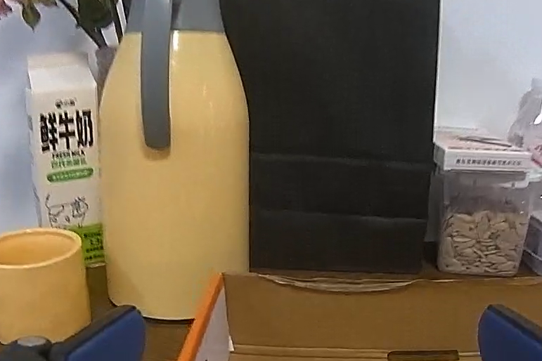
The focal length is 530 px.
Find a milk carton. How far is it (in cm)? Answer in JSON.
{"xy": [63, 89], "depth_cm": 48.9}
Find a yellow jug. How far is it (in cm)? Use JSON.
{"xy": [173, 102], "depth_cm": 40.2}
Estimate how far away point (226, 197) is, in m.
0.448
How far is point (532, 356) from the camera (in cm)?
10.6
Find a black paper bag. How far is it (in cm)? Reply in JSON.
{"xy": [337, 54], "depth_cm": 53.8}
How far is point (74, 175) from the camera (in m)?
0.508
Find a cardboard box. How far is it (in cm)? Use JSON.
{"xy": [391, 349], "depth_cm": 39.9}
